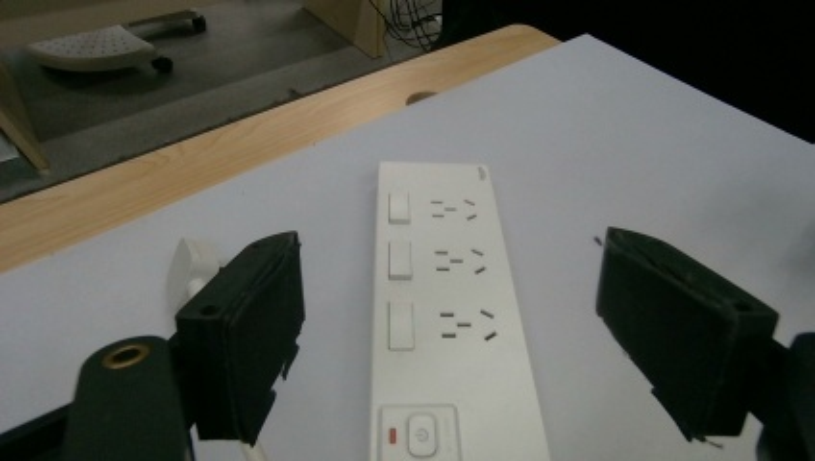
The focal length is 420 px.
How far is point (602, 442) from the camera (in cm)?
22.1
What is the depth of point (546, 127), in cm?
40.1
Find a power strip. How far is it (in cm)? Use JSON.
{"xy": [454, 396], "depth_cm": 20.9}
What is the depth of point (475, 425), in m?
0.20
